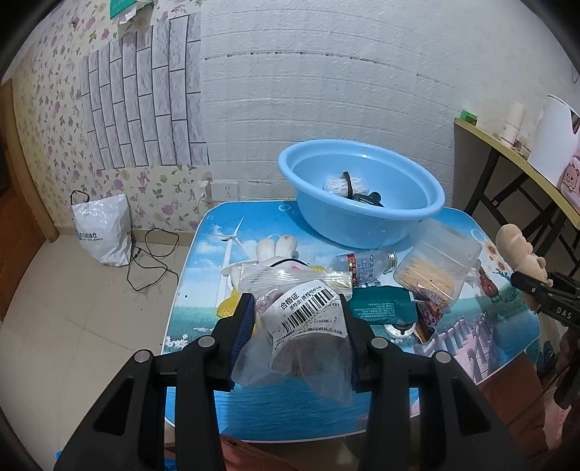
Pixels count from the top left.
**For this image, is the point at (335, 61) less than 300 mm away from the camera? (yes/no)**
No.

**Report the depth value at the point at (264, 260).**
About 242 mm.

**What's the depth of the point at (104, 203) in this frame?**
About 767 mm.

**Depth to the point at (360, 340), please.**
About 80 mm.

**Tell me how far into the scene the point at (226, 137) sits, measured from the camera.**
About 675 mm.

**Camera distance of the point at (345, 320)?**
About 96 mm.

